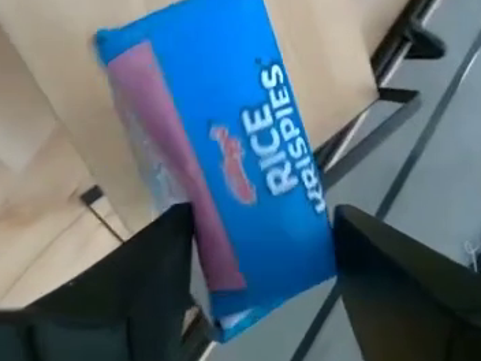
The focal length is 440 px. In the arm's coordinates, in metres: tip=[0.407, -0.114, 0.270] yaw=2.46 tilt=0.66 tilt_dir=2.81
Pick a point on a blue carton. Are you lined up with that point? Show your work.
Blue carton: pixel (217, 146)
Going straight down, the gripper lands at: (262, 223)
Gap right in the image ≈ -0.018 m
Gap up in the image ≈ 0.022 m
Image right, in the arm's axes = (cos(yaw), sin(yaw)) = (cos(2.46), sin(2.46)) = (-0.777, 0.630)
Image up, in the arm's axes = (-sin(yaw), cos(yaw)) = (-0.630, -0.777)
Move = gap right × image right + gap up × image up = -0.018 × (-0.777, 0.630) + 0.022 × (-0.630, -0.777) = (0.000, -0.028) m
Target = tip + move = (0.407, -0.114) + (0.000, -0.028) = (0.407, -0.142) m
Distance to move = √(0.000² + (-0.028)²) = 0.028 m
Lined up (within 0.02 m)? 0.028 ≥ 0.02, so no
